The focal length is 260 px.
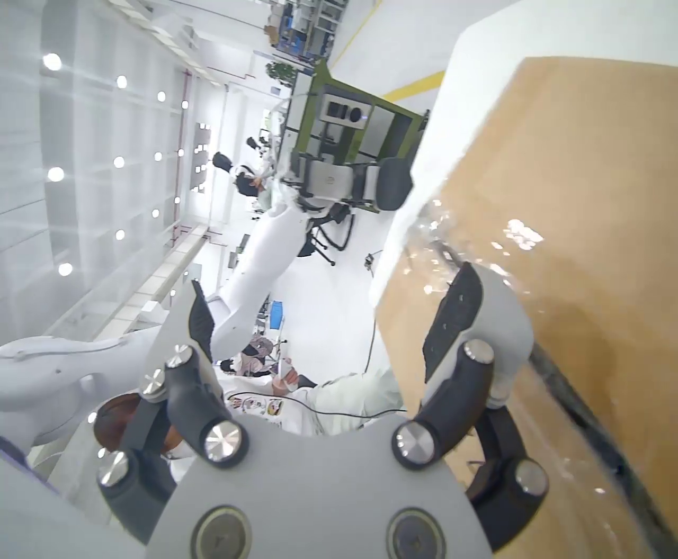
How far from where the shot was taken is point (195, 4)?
14.644 ft

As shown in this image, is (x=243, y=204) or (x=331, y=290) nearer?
(x=331, y=290)

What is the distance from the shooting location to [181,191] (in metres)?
6.16

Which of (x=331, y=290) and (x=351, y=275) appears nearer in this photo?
(x=351, y=275)

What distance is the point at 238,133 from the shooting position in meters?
5.89

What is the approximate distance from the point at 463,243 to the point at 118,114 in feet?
20.22

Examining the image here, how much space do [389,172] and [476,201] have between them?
14.2cm

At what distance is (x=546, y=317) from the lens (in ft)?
0.36

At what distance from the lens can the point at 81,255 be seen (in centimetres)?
411.3

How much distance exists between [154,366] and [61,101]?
5.46 m

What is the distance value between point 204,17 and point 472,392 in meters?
7.26

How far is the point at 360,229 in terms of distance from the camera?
2312 mm

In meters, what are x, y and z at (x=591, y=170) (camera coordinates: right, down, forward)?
(0.115, -0.044, 0.099)

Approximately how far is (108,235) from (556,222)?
20.130 feet

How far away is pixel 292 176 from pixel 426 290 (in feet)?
0.58

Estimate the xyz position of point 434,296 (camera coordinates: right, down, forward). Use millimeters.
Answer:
(78, 18, 185)

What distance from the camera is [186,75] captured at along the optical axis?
554.9 cm

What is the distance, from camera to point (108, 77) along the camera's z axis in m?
3.81

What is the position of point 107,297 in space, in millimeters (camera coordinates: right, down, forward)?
(-4231, 503, 4701)

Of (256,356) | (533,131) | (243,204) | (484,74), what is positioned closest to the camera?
(533,131)

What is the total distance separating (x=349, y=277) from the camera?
233.4 centimetres

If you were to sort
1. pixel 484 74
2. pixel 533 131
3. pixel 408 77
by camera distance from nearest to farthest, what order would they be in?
pixel 533 131 < pixel 484 74 < pixel 408 77
